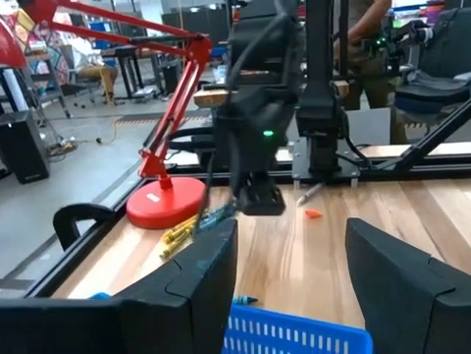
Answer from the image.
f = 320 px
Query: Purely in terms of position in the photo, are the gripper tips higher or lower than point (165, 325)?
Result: Higher.
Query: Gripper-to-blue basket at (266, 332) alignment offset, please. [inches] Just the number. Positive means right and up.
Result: -0.4, -6.8
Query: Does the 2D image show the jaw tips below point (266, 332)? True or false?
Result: False.
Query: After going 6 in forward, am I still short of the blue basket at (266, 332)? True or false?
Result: False.
